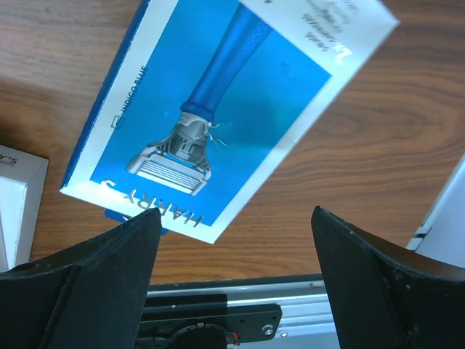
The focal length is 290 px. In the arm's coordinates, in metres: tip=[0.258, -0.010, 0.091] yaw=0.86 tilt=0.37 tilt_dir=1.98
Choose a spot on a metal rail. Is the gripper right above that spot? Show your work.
Metal rail: at (290, 298)
Where the gripper would land: (224, 168)
Error right in the image ≈ 0.081 m
Error up in the image ≈ -0.212 m
Image right, in the arm's axes = (cos(yaw), sin(yaw)) = (cos(0.86), sin(0.86)) = (0.652, 0.758)
Image up, in the arm's axes = (-sin(yaw), cos(yaw)) = (-0.758, 0.652)
Move = error right · image right + error up · image up = 0.081 · (0.652, 0.758) + (-0.212) · (-0.758, 0.652) = (0.214, -0.077) m
New position = tip + move = (0.258, -0.010) + (0.214, -0.077) = (0.472, -0.087) m
Distance to move = √(0.214² + (-0.077)²) = 0.227 m
Lined up (within 0.02 m)? 0.227 ≥ 0.02, so no
